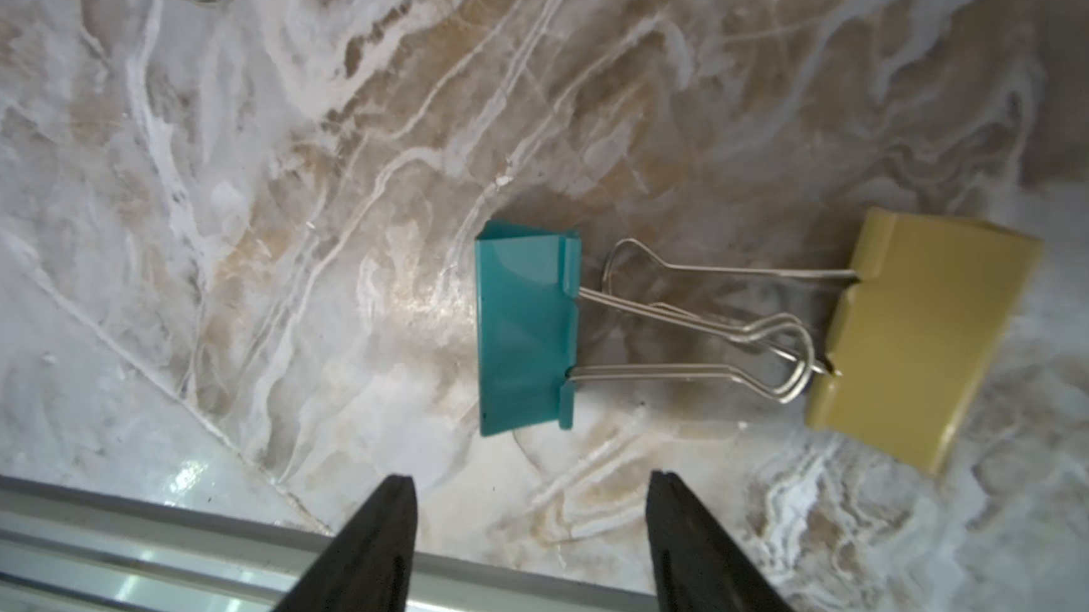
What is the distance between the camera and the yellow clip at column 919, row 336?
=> In this image, the depth of the yellow clip at column 919, row 336 is roughly 9 cm.
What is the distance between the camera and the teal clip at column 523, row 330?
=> In this image, the depth of the teal clip at column 523, row 330 is roughly 11 cm.
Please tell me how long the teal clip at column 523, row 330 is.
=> Tip to tip, the teal clip at column 523, row 330 measures about 5 cm.
